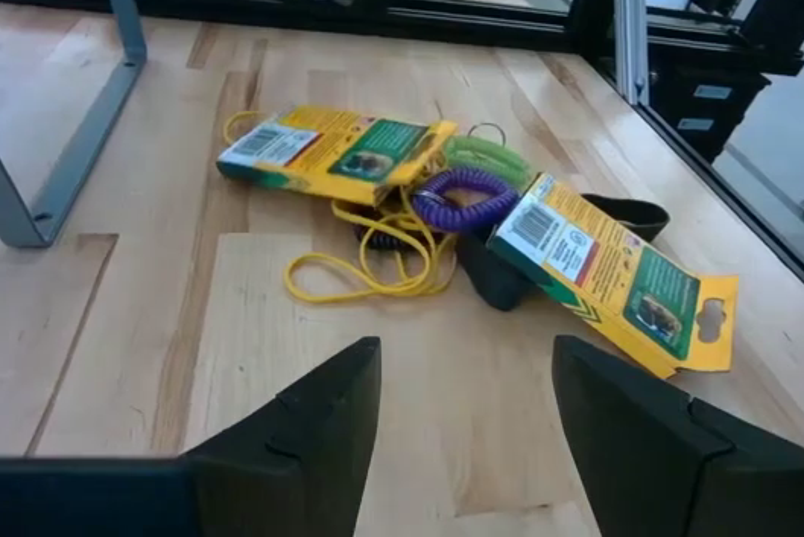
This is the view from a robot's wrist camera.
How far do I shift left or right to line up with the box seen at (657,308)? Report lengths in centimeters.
9.4 to the right

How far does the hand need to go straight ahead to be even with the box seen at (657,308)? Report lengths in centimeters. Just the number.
10.7

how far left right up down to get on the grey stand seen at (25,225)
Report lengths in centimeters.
17.6 to the left, 0.3 up

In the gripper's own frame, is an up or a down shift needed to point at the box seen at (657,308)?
down

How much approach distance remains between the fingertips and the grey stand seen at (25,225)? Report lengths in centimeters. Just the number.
9.7

